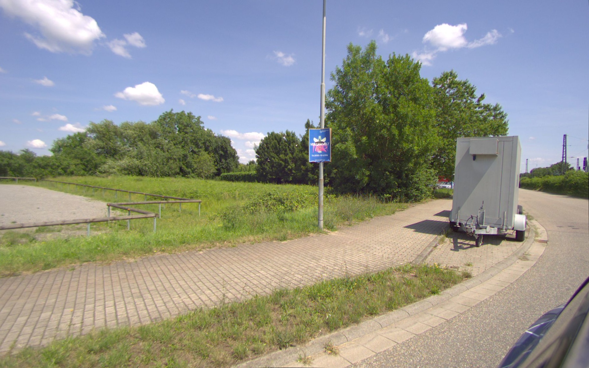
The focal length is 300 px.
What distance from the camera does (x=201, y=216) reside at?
59.1ft

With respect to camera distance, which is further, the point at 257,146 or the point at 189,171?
the point at 189,171

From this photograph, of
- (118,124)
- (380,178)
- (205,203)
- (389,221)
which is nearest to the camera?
(389,221)

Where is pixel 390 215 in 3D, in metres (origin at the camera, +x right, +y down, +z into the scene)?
(3.89, 1.32, 11.86)

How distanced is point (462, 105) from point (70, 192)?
39.7 m

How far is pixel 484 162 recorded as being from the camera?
25.9ft

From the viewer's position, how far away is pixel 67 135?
6297 cm

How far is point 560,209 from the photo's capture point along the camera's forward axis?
18138 millimetres

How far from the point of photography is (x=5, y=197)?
26149 mm

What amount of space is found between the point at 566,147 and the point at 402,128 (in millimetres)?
64723

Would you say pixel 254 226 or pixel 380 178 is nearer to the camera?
pixel 254 226

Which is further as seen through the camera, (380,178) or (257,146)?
(257,146)

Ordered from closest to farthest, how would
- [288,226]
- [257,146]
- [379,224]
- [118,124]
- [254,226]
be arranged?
[254,226], [288,226], [379,224], [257,146], [118,124]

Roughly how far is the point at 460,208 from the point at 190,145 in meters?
75.8

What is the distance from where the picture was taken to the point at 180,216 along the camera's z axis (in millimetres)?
17750

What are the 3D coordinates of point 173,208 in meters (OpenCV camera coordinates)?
(-8.12, 1.87, 21.09)

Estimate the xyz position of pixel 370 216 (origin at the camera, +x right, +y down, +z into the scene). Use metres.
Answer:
(2.95, 1.29, 11.20)

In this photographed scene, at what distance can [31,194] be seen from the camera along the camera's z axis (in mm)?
29309

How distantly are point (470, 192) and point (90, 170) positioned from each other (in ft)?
229

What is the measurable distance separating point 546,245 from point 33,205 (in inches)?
1077

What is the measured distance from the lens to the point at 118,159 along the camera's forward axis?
65.9 m

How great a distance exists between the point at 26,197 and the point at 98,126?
152ft

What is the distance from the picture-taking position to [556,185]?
175ft
